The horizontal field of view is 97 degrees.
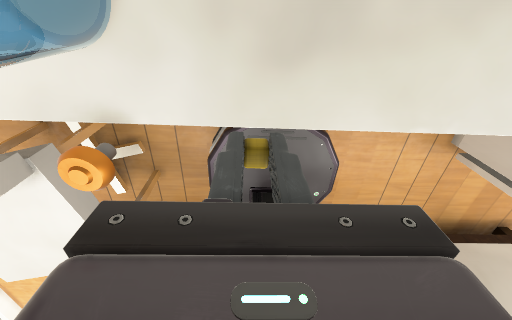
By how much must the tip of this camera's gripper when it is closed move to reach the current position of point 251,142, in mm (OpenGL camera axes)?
(-3, 1, 7)

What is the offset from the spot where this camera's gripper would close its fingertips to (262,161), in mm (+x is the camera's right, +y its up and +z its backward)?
(4, -12, 7)

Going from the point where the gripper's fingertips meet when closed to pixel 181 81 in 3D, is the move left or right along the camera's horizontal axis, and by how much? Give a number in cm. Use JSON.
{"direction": "left", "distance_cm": 6.6}

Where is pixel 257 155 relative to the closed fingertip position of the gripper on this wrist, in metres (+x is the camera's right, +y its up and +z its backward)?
(0.001, -0.008, 0.010)

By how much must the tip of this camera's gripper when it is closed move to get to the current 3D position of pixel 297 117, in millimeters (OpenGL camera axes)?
(40, 30, -57)

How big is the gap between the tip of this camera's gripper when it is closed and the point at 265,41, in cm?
8.8

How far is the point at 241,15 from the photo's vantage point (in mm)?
175

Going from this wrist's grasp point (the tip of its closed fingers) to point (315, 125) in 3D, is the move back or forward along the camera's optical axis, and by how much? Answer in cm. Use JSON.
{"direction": "forward", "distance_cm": 6.2}

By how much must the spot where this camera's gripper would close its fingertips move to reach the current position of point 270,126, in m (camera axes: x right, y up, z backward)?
(0.014, 0.022, -0.061)

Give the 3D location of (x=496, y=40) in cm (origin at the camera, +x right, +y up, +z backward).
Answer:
(19.9, 9.9, -18.8)

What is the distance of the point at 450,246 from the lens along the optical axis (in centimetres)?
6.6

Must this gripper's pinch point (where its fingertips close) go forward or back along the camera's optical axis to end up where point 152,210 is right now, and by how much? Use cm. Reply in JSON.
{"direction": "back", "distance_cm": 9.1}

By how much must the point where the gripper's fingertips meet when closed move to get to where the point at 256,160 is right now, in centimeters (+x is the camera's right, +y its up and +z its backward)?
(0.0, -1.2, 0.8)

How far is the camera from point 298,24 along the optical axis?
17.9 centimetres

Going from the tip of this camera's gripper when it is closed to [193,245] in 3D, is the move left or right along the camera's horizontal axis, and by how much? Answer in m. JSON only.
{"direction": "left", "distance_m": 0.017}

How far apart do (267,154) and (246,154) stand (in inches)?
0.56

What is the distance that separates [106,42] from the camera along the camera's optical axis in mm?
183

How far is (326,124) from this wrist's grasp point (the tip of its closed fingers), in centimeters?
9.6

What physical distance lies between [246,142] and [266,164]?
2.1 cm

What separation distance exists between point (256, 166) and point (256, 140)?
1.8 cm
